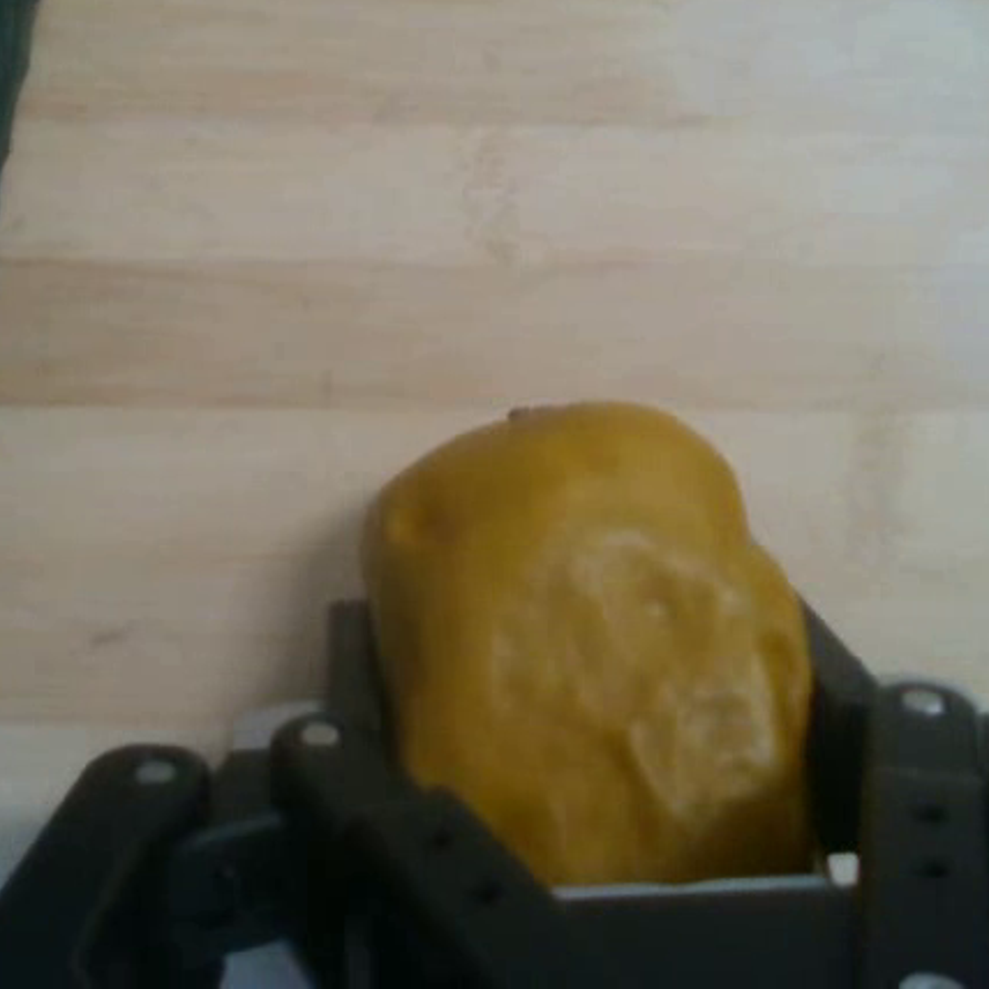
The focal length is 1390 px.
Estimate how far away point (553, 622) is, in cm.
14.5
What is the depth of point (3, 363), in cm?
19.8
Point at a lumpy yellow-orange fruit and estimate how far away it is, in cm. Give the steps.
Pixel: (592, 631)
Opposite edges: (382, 670), (802, 626)
Size in pixels = √((802 − 382)² + (670 − 626)²) = 422 px
Physical size ≈ 4.5 cm
Distance from the camera = focal length × physical size / size in pixels = 1390 × 4.5 / 422 = 14.8 cm
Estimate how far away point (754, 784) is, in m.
0.140
